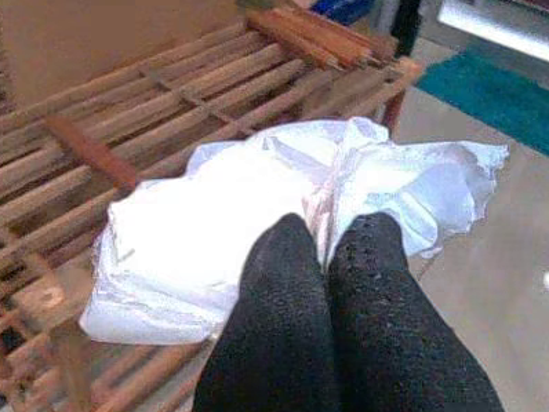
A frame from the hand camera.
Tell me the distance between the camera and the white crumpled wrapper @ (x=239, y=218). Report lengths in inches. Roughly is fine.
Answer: That's 4 inches.
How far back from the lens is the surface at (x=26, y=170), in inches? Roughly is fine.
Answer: I'd estimate 21 inches.
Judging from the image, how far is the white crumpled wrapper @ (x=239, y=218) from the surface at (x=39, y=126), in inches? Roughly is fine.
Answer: Approximately 21 inches.
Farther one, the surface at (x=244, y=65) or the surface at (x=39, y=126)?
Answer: That would be the surface at (x=244, y=65).
